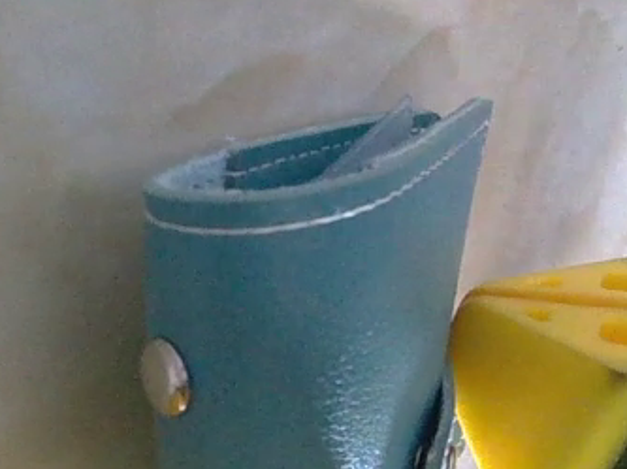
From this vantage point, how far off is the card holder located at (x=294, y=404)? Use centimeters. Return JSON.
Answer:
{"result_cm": 6.7}
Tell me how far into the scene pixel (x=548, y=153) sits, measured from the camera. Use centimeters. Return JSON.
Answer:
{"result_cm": 16.8}
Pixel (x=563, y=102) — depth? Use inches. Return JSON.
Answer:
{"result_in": 6.5}
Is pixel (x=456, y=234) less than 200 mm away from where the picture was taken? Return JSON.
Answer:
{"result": true}
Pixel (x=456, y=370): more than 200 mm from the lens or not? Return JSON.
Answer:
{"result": false}
